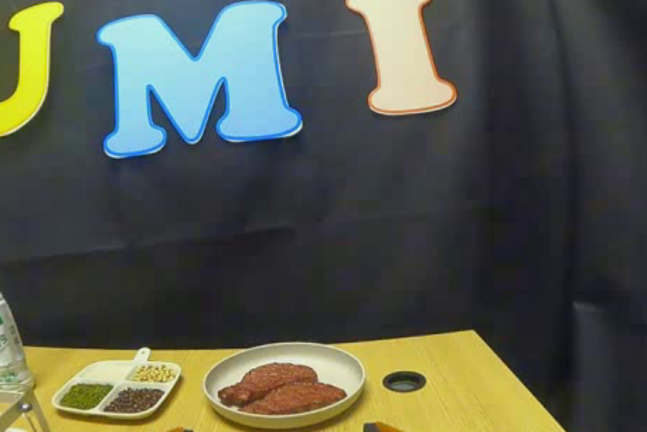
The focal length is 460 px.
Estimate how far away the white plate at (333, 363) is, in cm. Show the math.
Real size ≈ 19.7 cm
Edges: (204, 385), (363, 385)
Size in the image = 363 - 204 = 159 px
Distance from the camera = focal length * real size / size in the image = 460 * 19.7 / 159 = 57.0 cm
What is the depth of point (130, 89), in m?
0.75
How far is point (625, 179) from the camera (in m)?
0.61
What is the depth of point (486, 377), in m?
0.53
